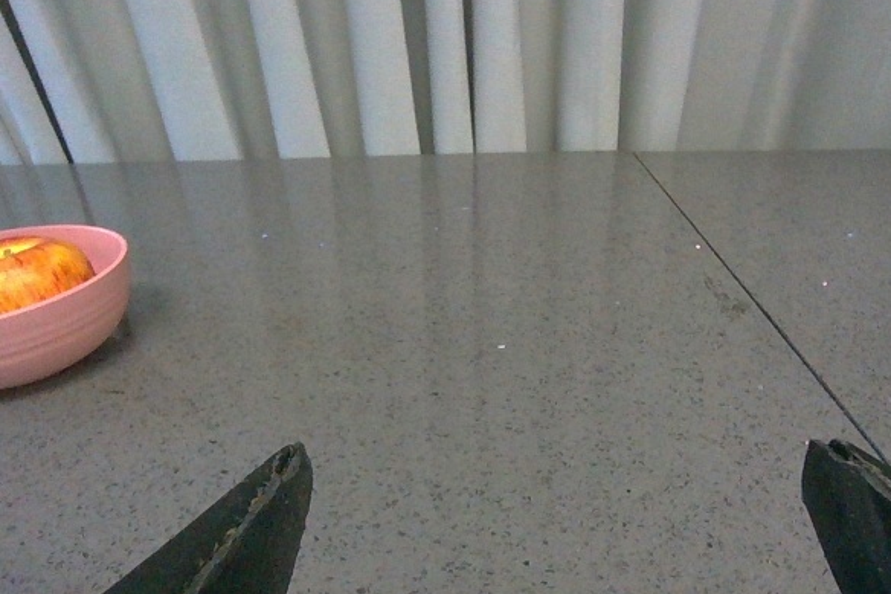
Input: Moving forward 400 millimetres along where it's aimed, does the hand stay short of the bowl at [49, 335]? Answer yes or no.
Output: No.
Input: How far laterally do the gripper fingers have to travel to be aligned with the bowl?
Output: Left: 236 millimetres.
Input: Is the apple less than 850 millimetres from the gripper's fingertips? Answer yes or no.
Output: Yes.
